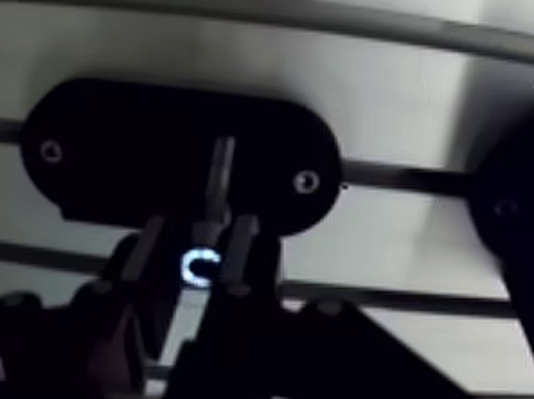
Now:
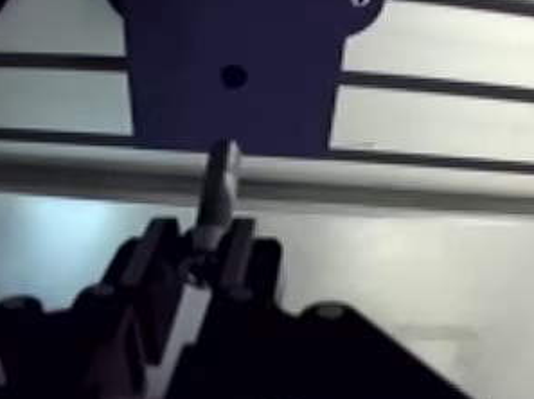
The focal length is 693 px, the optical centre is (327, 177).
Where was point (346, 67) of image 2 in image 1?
out of view
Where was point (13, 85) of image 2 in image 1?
hidden
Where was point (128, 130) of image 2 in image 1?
hidden
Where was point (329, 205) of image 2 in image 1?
out of view
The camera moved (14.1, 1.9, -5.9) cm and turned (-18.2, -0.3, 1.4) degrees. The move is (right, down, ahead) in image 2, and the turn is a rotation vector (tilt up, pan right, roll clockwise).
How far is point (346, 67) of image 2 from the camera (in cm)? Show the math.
Same point in image 1: out of view, so can't triangulate
Depth by eye ≈ 32.1 cm
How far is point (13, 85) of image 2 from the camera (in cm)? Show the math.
Same point in image 1: hidden, so can't triangulate
Depth by eye ≈ 31.9 cm
